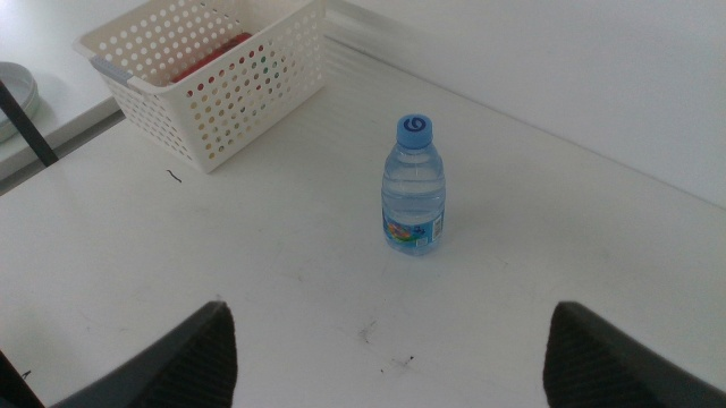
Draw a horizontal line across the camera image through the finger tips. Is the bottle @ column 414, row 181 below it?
No
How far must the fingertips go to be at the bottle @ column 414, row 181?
About 36 centimetres
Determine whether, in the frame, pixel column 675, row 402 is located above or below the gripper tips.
Below
